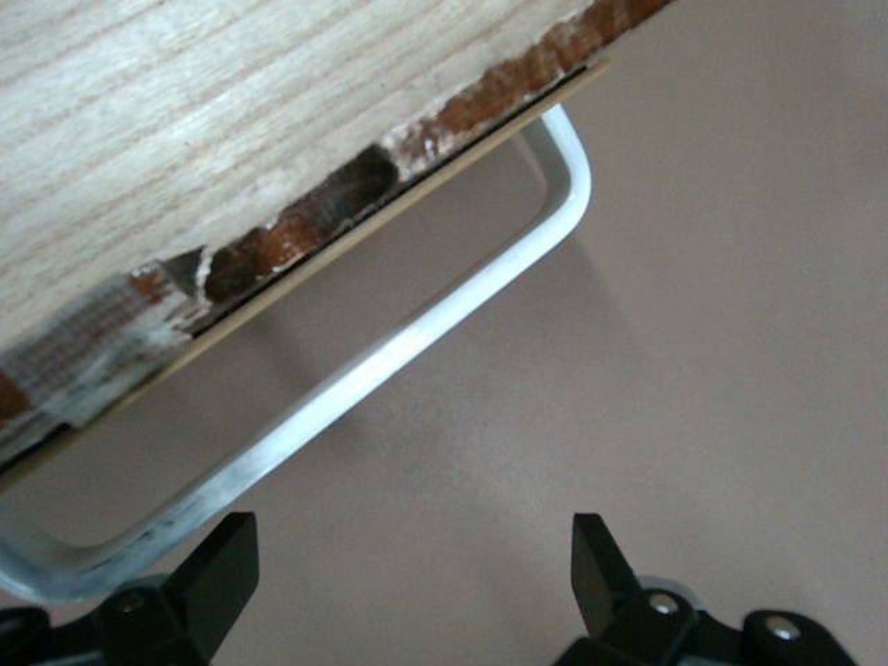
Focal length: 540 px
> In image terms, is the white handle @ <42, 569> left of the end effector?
Yes
